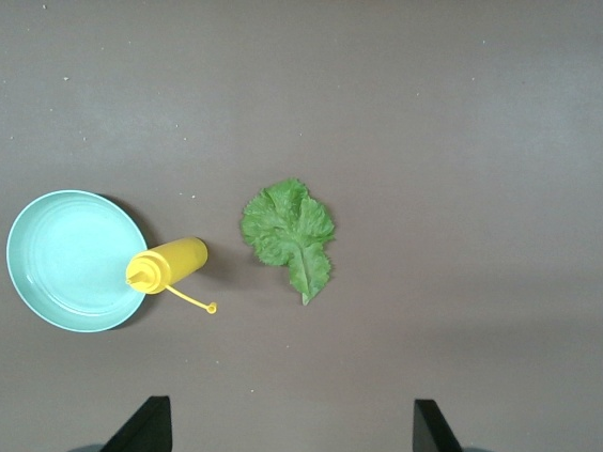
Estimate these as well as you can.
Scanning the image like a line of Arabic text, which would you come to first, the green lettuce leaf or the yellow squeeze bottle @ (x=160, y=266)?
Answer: the green lettuce leaf
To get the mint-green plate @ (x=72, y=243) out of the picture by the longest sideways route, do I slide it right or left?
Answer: right
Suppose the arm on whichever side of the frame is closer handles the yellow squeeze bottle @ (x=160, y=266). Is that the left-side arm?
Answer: yes
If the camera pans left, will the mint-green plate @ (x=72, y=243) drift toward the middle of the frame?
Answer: yes
